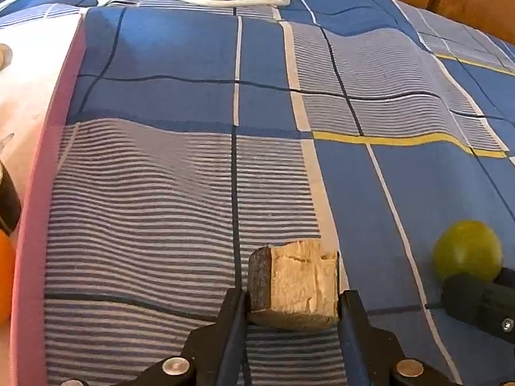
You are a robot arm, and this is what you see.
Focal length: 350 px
Any idea how wide the cut chunk at <296, 286> is in millimetres? Reply in plain English. Answer: Looks like 30 millimetres.
From this vantage point, how far off is the cut chunk at <296, 286> in millimetres? Reply in plain English. Answer: I'd say 111 millimetres.
Find the depth of the pink tray at <32, 209>. Give it in millimetres. Reply in plain English. Answer: It's roughly 107 millimetres from the lens.
